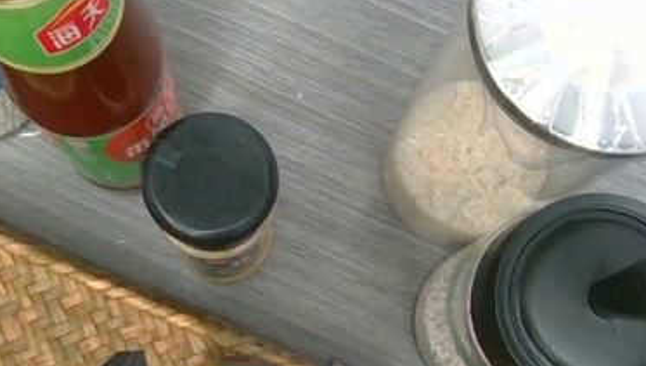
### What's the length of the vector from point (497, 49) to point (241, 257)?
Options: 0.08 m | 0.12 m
0.12 m

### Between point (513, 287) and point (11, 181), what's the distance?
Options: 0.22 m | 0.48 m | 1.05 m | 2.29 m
0.22 m

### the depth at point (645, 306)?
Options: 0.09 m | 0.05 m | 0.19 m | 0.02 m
0.19 m

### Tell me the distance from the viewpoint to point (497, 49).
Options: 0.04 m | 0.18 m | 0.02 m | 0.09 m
0.18 m

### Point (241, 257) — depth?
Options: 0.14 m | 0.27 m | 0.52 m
0.27 m

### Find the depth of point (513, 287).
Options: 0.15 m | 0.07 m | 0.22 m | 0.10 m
0.22 m

